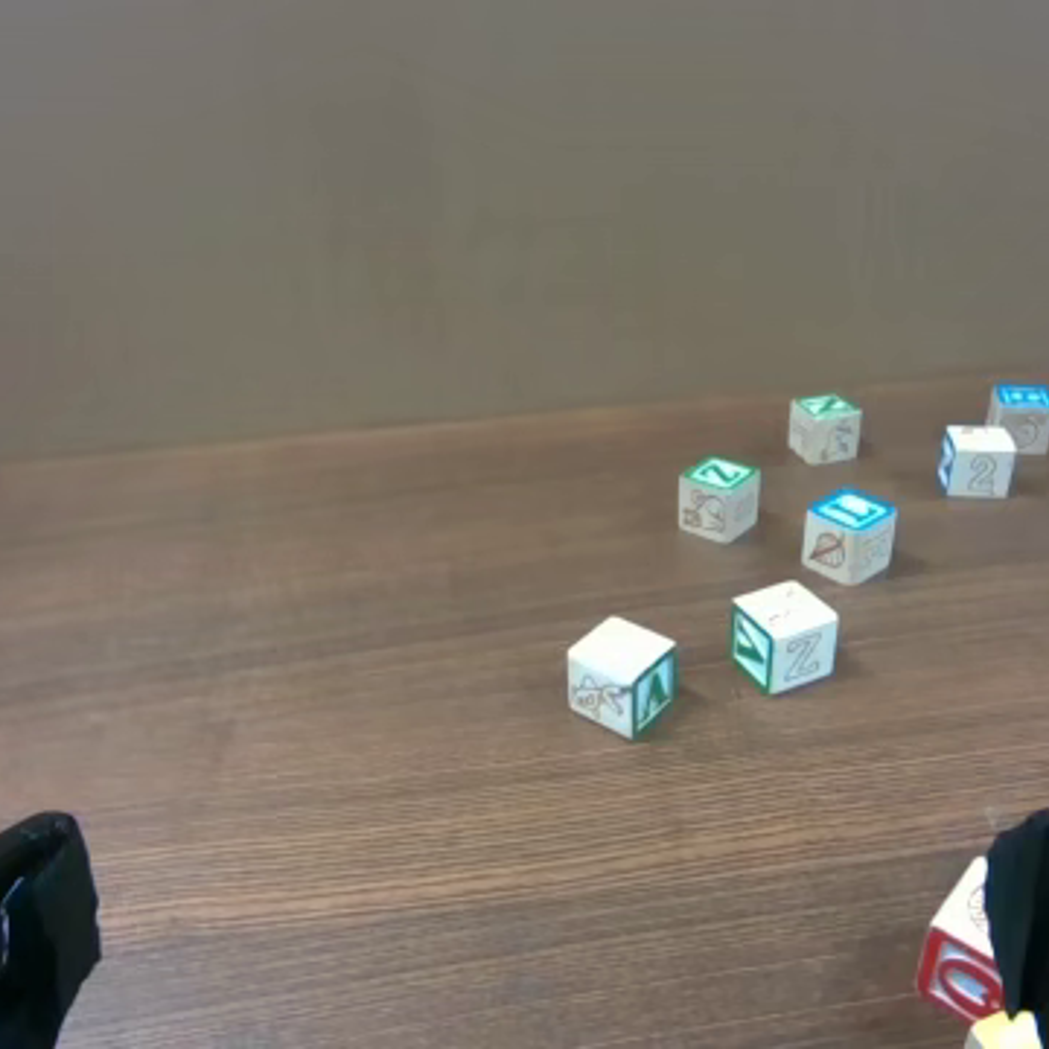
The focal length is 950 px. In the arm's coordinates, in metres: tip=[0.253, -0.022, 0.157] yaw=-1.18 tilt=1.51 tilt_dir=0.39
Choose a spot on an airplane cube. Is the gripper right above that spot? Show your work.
Airplane cube: at (852, 520)
Where the gripper would land: below the image
Gap right in the image ~ 0.126 m
Gap up in the image ~ 0.305 m
Image right, in the arm's axes = (cos(yaw), sin(yaw)) = (cos(-1.18), sin(-1.18)) = (0.381, -0.925)
Image up, in the arm's axes = (-sin(yaw), cos(yaw)) = (0.925, 0.381)
Move = gap right * image right + gap up * image up = 0.126 * (0.381, -0.925) + 0.305 * (0.925, 0.381) = (0.330, 0.000) m
New position = tip + move = (0.253, -0.022) + (0.330, 0.000) = (0.583, -0.022) m
Distance to move = sqrt(0.330**2 + 0.000**2) = 0.330 m
Lined up (within 0.02 m)? 0.330 >= 0.02, so no
